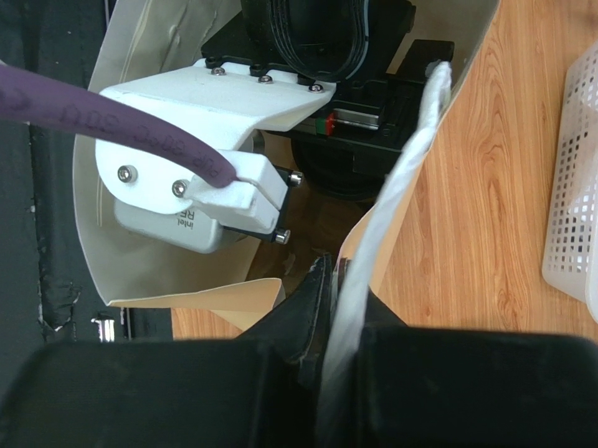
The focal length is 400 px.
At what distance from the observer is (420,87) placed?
0.165m

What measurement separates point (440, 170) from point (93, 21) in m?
0.369

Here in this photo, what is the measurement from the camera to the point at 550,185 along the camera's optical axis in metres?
0.467

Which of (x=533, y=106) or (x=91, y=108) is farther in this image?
(x=533, y=106)

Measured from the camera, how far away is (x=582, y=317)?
1.543 feet

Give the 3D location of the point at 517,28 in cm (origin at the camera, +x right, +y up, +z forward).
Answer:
(26.6, 23.9, 46.4)

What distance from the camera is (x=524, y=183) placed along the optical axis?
0.459 m

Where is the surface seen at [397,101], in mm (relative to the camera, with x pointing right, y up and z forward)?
(40, 50, 160)

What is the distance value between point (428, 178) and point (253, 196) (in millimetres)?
373

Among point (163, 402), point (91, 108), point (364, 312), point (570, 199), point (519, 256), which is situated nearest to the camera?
point (163, 402)

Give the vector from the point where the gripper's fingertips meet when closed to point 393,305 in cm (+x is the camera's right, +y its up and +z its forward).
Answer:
(9.0, -7.1, 27.3)

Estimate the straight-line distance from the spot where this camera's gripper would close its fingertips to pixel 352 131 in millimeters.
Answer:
53

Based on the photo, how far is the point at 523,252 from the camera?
45.6 cm

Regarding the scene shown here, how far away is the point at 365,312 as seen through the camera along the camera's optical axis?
0.093 m

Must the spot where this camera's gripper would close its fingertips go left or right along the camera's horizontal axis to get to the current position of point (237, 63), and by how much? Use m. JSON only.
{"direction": "left", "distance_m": 0.036}

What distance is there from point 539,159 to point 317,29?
1.407 ft

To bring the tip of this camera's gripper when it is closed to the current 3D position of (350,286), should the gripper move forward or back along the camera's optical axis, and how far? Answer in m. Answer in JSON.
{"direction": "back", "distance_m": 0.044}

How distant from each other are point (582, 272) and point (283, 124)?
37.8cm

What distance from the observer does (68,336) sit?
359 mm

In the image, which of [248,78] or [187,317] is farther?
[187,317]

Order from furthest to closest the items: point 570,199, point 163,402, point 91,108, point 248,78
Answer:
point 570,199 > point 248,78 > point 91,108 > point 163,402

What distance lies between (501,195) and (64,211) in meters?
0.448

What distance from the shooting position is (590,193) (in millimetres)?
380

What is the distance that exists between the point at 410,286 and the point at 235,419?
16.44 inches

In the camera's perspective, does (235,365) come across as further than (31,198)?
No

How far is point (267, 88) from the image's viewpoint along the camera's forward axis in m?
0.144

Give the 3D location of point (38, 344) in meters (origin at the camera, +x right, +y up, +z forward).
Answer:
(-0.217, -0.101, 0.352)
